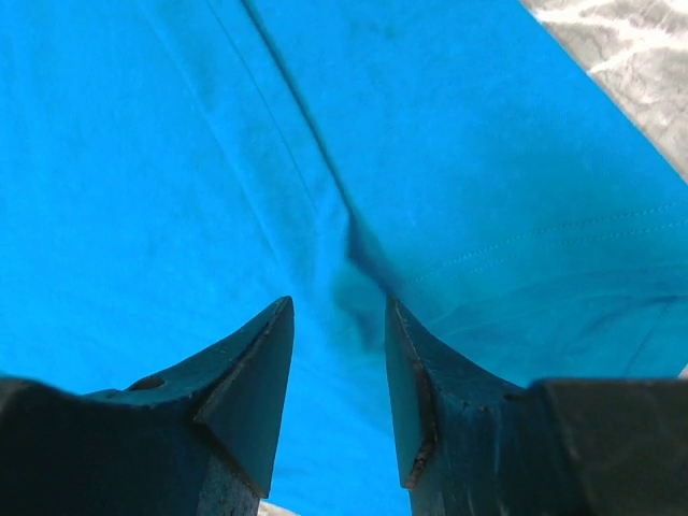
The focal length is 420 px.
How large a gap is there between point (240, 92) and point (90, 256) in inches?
4.79

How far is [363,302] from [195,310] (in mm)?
89

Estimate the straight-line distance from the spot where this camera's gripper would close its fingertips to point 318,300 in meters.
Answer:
0.05

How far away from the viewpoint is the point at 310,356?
0.692 feet

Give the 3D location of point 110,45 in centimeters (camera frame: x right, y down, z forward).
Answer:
(-10.0, -8.6, 17.2)

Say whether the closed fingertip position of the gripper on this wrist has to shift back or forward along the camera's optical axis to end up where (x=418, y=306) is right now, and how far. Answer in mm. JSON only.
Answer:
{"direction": "forward", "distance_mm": 39}

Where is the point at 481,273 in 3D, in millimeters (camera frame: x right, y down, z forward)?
(54, 7, 177)

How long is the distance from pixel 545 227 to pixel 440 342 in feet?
0.29

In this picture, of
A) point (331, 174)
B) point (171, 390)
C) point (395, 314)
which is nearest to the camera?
point (171, 390)

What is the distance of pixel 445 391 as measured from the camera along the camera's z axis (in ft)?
0.22

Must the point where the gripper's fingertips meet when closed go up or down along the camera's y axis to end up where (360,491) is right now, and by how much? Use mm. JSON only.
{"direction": "down", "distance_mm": 119}

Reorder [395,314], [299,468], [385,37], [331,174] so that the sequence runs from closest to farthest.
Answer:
[395,314] < [385,37] < [331,174] < [299,468]

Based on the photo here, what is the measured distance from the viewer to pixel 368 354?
0.665 feet

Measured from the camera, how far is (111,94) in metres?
0.18

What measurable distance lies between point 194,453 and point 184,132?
0.15 meters

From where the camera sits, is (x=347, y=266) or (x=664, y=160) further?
(x=347, y=266)

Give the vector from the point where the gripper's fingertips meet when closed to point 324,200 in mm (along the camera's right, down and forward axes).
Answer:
(-7, -42, 29)

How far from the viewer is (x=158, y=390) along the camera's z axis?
7.0 cm

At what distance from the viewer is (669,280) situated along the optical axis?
0.520 ft

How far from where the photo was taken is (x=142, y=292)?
219 millimetres

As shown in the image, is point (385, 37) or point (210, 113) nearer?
point (385, 37)

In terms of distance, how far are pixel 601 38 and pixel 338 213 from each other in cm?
11.1

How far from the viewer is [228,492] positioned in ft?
0.26

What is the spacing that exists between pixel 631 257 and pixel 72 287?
26.8 centimetres

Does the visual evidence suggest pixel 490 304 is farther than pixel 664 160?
Yes

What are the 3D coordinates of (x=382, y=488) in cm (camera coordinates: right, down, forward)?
(1.7, 13.3, 24.0)

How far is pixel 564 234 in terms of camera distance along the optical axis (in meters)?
0.16
